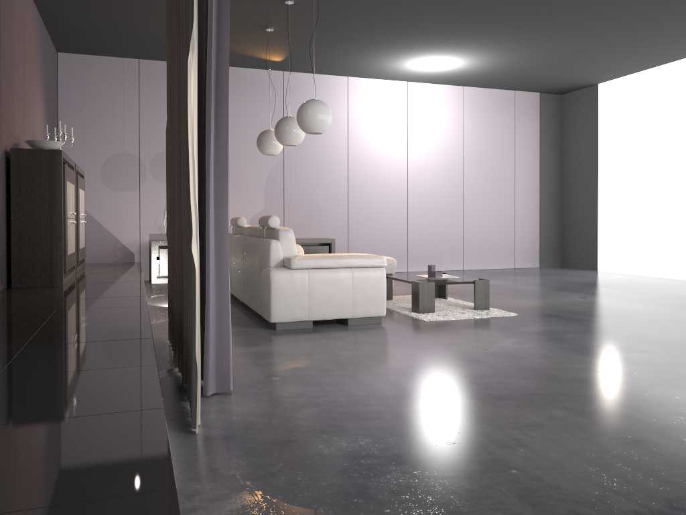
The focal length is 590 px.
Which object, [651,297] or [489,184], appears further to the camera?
[489,184]

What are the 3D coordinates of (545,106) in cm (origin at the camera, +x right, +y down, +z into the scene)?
(350, -209, 1024)

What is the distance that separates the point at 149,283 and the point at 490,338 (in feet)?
16.6

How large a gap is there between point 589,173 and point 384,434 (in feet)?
28.2

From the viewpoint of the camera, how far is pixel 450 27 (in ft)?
22.1

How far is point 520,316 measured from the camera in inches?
197

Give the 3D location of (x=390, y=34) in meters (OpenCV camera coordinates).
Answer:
(0.56, -2.28, 6.98)

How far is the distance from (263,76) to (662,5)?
5.08m

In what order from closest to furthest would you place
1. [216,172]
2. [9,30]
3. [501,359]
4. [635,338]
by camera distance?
[216,172], [501,359], [635,338], [9,30]

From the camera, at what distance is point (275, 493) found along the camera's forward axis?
69.4 inches

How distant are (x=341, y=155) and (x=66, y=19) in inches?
161

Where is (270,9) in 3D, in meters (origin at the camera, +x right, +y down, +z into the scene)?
(-0.75, -2.26, 6.15)

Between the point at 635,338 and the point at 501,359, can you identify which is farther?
the point at 635,338

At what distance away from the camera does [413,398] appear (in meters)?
2.70

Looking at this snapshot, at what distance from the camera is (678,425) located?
7.68 feet

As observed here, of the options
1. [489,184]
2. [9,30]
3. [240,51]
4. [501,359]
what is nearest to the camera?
[501,359]

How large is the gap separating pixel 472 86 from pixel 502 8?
11.9 feet

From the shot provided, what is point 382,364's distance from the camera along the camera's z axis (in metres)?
3.35

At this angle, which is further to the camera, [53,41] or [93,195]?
[93,195]

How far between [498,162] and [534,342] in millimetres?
6378

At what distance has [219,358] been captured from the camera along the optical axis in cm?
274

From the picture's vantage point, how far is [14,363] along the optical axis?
2.12 meters

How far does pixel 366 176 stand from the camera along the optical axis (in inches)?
359
